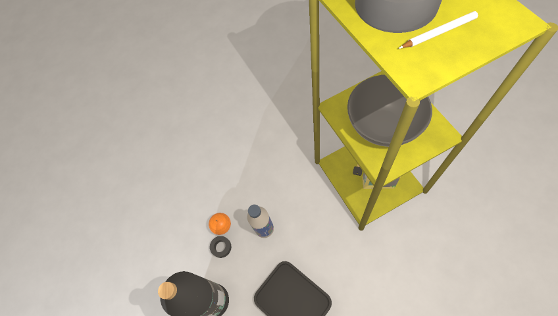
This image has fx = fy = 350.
Estimate depth: the spot at pixel x=359, y=42. Give it in m. Round it. Tell me briefly.
=> Looks like 0.47 m.
Estimate depth: the spot at pixel x=488, y=160. Give it in m. Round it. Tell me briefly.
=> Looks like 1.01 m.
Estimate depth: the bowl seen at x=383, y=111. Give it in m. Round it. Tell me briefly.
=> Looks like 0.76 m.
Estimate depth: the bottle seen at x=260, y=221. Give it in m. Round it. Tell me briefly.
=> Looks like 0.86 m.
Estimate depth: the pen seen at x=440, y=29. Give it in m. Round it. Tell me briefly.
=> Looks like 0.45 m.
Estimate depth: the spot at pixel x=215, y=299. Give it in m. Round it. Tell me briefly.
=> Looks like 0.80 m.
Check whether the spot at pixel x=87, y=157 lies at a greater depth than the spot at pixel x=478, y=15.
=> Yes
